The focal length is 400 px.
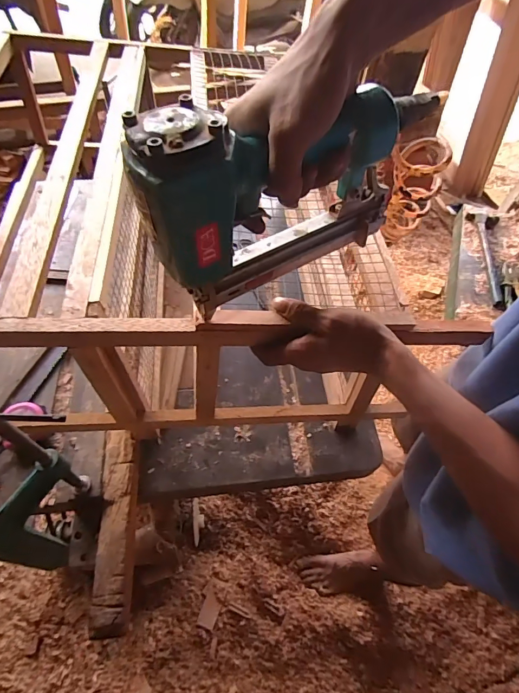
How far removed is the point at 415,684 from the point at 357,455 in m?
0.778

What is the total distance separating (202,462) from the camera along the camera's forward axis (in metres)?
0.618

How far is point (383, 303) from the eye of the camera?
42.8 cm

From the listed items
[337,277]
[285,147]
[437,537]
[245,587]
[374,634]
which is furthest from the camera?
[245,587]

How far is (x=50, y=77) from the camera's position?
185.9 cm

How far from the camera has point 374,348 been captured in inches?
14.06

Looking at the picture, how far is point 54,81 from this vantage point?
1.863 m

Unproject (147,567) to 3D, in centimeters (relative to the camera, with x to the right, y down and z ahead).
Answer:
(-30.3, 59.5, 108.7)

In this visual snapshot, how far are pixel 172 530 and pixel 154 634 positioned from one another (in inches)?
10.29

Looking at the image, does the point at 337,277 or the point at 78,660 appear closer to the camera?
the point at 337,277

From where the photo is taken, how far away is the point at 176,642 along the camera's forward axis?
40.34 inches

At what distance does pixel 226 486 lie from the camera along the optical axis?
0.606 m

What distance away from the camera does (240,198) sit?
10.96 inches

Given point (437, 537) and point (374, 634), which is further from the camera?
point (374, 634)

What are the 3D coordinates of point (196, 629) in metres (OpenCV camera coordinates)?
(-0.162, 0.733, 1.045)

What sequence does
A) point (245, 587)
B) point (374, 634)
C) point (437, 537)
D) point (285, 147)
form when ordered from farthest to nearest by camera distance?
point (245, 587) > point (374, 634) > point (437, 537) > point (285, 147)

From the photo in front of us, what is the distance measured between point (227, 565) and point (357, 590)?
0.360 metres

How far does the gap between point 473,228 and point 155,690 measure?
1449 mm

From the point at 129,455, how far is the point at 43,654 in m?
0.832

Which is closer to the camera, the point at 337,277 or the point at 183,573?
the point at 337,277

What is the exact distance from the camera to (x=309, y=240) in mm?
362

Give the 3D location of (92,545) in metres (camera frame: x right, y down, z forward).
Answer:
(-0.225, 0.268, 0.542)

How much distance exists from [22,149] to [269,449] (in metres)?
2.146
